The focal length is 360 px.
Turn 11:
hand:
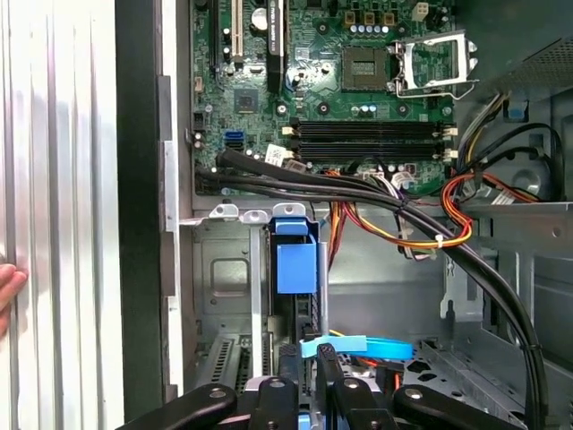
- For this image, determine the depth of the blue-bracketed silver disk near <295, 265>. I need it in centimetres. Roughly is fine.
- about 19 centimetres
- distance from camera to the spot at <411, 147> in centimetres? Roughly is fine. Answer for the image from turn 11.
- about 33 centimetres
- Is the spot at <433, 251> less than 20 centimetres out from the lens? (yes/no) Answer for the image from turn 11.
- no
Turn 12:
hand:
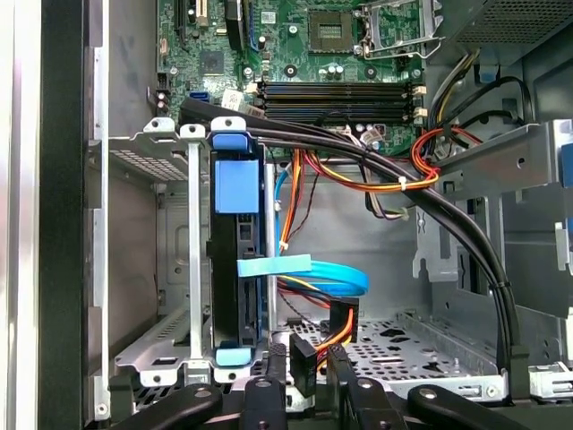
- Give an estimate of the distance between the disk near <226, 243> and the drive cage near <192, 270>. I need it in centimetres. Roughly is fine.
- about 2 centimetres
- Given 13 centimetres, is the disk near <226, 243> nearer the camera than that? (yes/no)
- no
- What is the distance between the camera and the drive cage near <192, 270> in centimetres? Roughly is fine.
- about 18 centimetres
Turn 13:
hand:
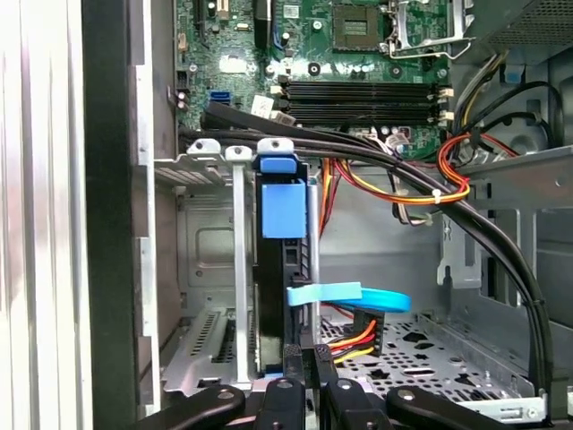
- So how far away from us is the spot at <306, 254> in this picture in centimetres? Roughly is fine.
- about 19 centimetres
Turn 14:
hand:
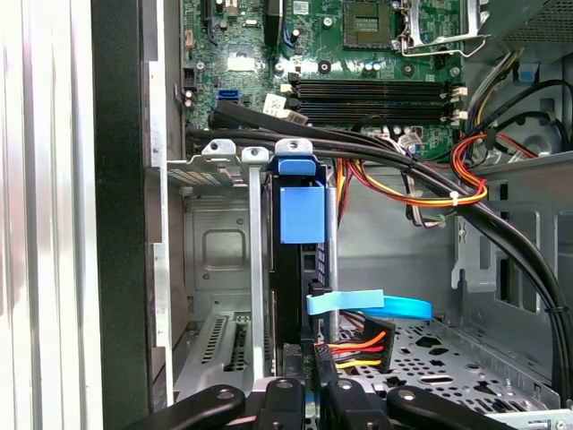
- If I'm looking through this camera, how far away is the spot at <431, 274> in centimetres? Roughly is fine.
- about 34 centimetres
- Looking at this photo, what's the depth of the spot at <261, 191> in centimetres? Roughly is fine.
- about 17 centimetres
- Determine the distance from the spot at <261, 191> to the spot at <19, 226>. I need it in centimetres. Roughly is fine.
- about 26 centimetres
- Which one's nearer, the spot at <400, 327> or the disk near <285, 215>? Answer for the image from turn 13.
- the disk near <285, 215>
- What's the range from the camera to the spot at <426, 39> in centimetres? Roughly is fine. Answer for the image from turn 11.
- about 32 centimetres
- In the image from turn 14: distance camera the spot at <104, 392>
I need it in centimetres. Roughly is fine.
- about 14 centimetres
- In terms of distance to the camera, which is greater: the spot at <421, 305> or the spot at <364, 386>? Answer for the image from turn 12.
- the spot at <421, 305>
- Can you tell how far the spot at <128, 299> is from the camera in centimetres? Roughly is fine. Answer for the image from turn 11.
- about 17 centimetres
